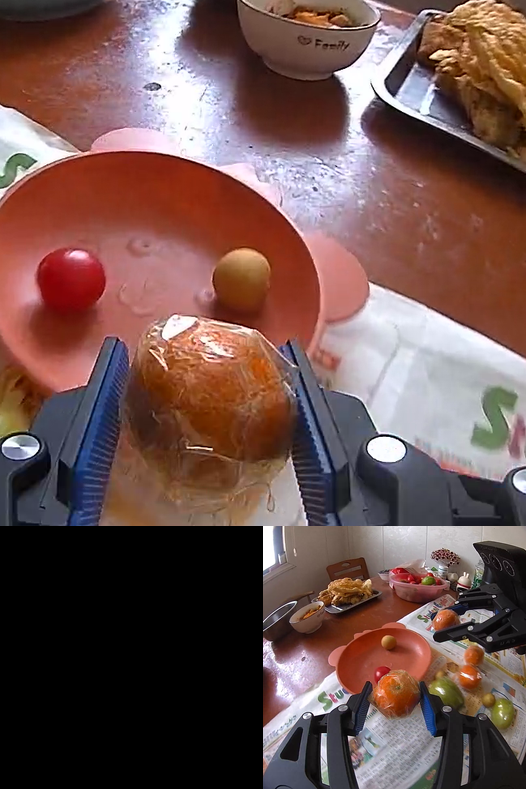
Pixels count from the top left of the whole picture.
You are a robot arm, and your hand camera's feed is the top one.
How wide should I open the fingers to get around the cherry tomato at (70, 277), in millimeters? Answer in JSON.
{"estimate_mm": 30}
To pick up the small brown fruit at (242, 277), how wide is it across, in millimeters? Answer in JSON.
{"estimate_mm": 25}
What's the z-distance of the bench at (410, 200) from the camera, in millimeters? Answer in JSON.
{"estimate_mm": 286}
